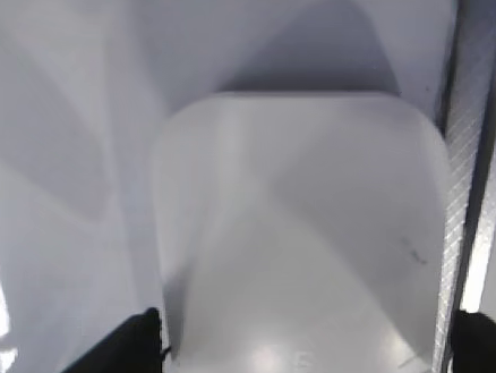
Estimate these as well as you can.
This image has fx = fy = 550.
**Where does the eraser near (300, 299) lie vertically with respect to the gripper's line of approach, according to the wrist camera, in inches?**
0.3 inches up.

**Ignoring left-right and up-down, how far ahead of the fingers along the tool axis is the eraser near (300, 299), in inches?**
0.3 inches.

